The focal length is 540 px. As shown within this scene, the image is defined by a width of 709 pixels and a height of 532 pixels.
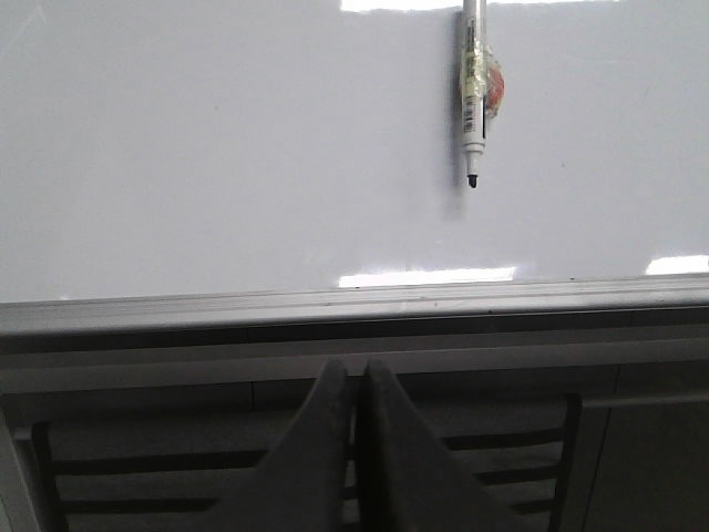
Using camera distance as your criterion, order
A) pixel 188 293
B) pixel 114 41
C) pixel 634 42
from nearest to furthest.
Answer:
pixel 188 293 → pixel 114 41 → pixel 634 42

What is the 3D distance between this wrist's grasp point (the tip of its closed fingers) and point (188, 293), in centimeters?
23.0

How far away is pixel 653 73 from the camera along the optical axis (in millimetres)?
371

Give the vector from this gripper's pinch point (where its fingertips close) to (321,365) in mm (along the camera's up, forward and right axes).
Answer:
(-47, 244, -22)

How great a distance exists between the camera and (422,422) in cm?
8.8

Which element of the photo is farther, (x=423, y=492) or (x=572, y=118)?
(x=572, y=118)

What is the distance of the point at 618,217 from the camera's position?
353mm

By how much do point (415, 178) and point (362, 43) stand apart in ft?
0.316

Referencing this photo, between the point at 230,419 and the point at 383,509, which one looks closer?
the point at 383,509

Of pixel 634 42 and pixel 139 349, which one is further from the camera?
pixel 634 42

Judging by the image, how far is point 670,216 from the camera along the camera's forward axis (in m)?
0.356

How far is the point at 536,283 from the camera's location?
1.120 ft

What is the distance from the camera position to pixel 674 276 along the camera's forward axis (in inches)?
13.77

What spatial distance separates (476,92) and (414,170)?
5.9 cm

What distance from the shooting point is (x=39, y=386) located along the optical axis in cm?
34.8

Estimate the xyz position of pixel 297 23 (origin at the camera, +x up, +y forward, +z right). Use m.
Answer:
(0.143, 0.357, -0.037)

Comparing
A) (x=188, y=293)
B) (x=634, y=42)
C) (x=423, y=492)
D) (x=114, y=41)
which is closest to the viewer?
(x=423, y=492)

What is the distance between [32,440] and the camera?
0.370 m

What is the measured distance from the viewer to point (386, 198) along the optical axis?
34.3cm

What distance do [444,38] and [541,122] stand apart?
84 mm

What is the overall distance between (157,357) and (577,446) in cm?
32.8

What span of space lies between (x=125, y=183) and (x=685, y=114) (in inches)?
14.33

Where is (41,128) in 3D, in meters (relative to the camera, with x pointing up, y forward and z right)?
(0.070, 0.335, -0.190)

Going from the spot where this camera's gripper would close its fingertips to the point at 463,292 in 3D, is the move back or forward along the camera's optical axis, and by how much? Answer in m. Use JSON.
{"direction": "forward", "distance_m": 0.219}

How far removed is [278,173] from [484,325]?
15.9 centimetres

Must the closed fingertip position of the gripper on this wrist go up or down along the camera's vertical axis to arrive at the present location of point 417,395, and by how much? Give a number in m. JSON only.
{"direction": "down", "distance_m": 0.076}

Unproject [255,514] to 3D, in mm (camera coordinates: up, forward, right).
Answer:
(-31, 63, -11)
